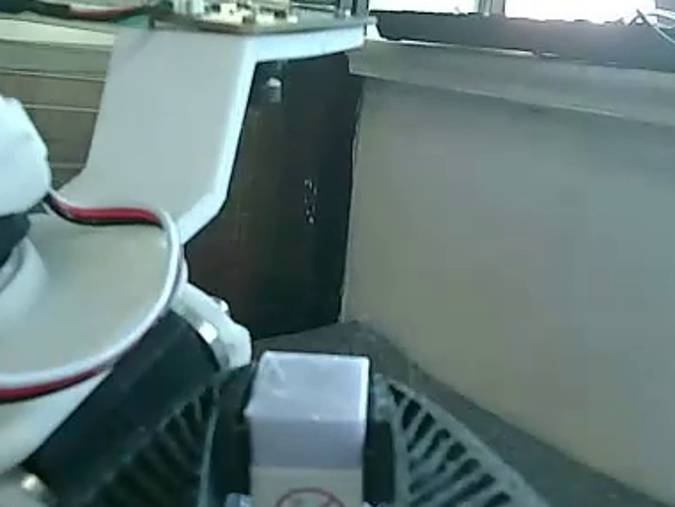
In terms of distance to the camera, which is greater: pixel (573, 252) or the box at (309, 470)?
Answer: pixel (573, 252)
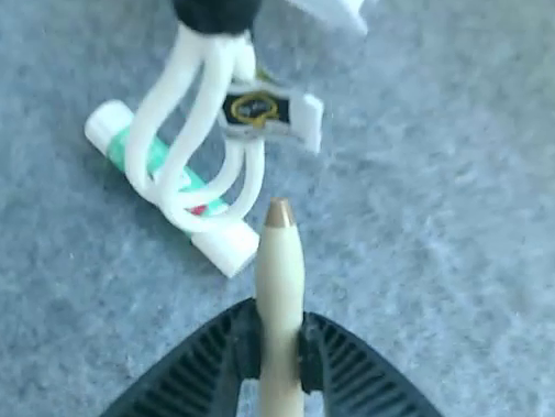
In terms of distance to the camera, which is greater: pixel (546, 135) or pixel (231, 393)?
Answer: pixel (546, 135)
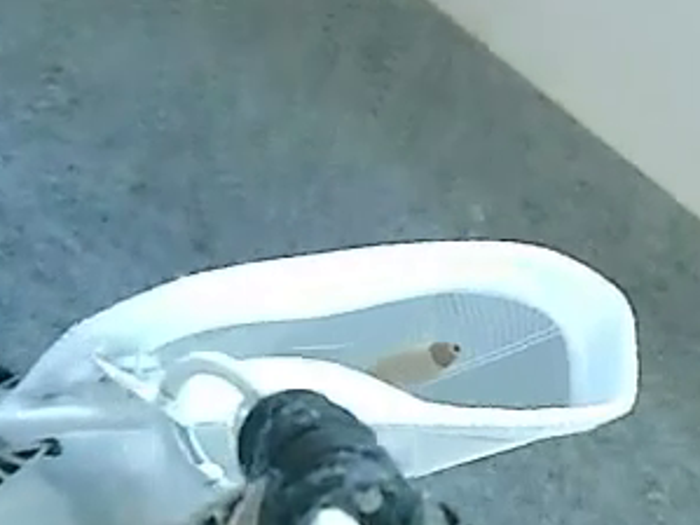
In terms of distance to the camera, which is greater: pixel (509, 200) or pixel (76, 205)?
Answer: pixel (509, 200)
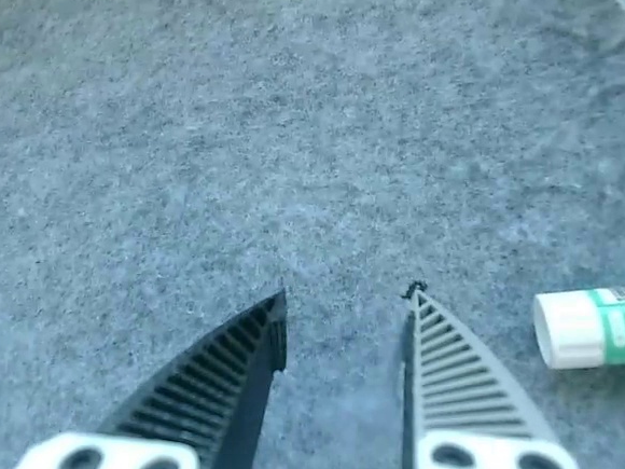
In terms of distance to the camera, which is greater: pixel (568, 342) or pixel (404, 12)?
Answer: pixel (404, 12)
